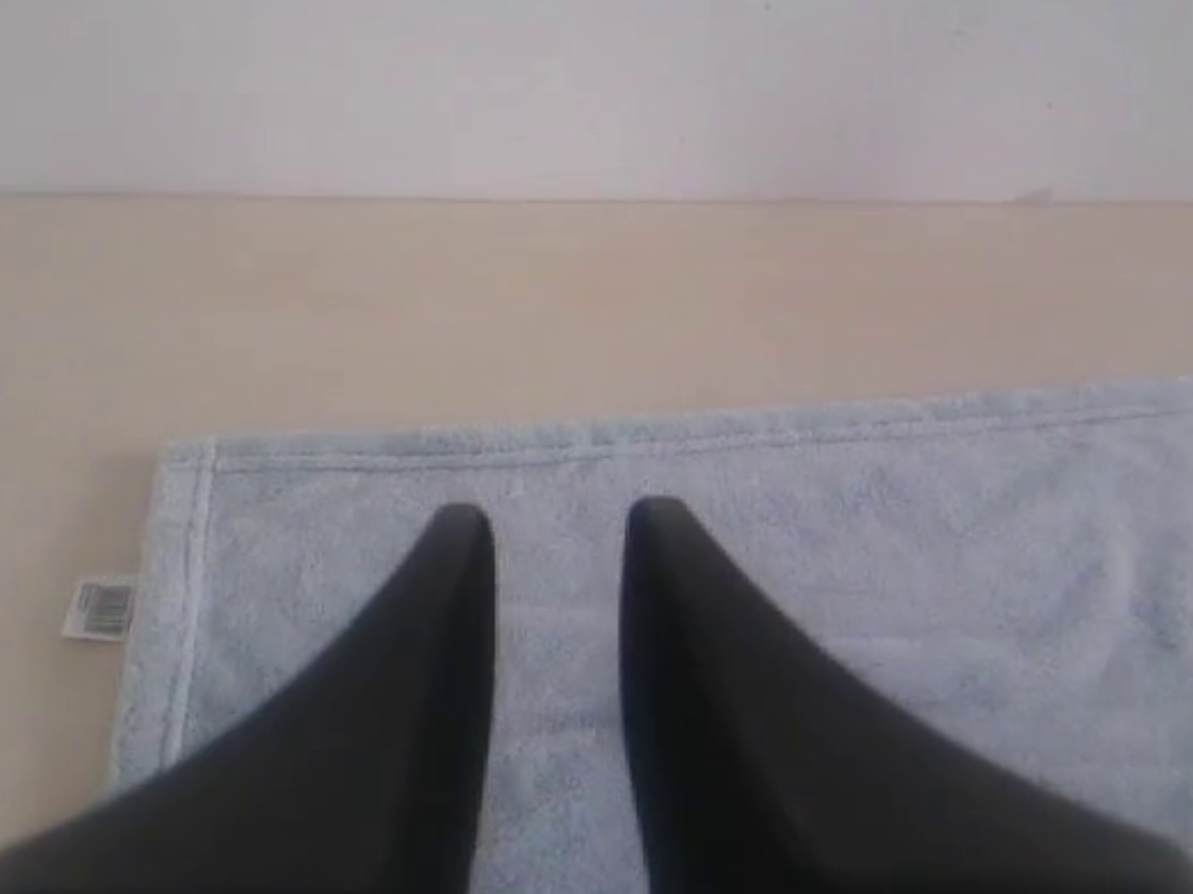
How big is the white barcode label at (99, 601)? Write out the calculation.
True size ≈ 2.3 cm
Edges: (94, 639), (103, 578)
Size in pixels = √((103 − 94)² + (639 − 578)²) = 62 px
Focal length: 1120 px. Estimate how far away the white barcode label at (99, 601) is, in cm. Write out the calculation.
Distance = focal length × true size ÷ size in pixels = 1120 × 2.3 ÷ 62 = 41.5 cm
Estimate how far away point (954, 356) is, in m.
0.530
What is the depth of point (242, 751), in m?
0.070
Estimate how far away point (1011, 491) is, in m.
0.465
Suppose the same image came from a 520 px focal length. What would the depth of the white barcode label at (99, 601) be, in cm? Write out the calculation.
Distance = focal length × true size ÷ size in pixels = 520 × 2.3 ÷ 62 = 19.3 cm
